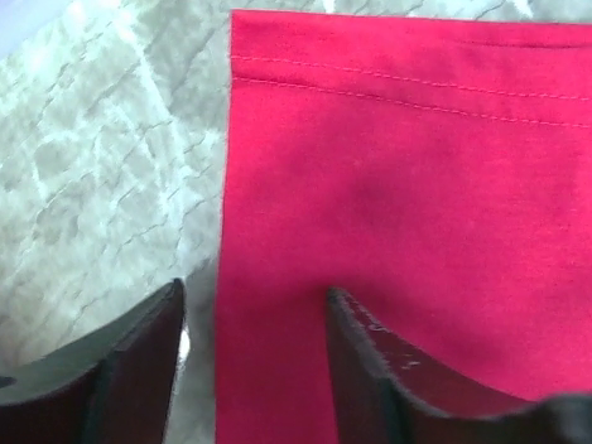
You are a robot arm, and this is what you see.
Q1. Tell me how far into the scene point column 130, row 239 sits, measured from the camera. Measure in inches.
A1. About 6.2 in.

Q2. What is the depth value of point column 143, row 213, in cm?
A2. Close to 15.7 cm.

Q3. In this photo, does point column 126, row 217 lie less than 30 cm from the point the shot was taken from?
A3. Yes.

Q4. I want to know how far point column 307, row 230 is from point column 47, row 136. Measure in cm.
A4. Straight line: 9.1 cm.

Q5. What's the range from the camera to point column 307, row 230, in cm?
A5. Point column 307, row 230 sits about 15.4 cm away.

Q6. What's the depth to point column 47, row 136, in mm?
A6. 159 mm or so.

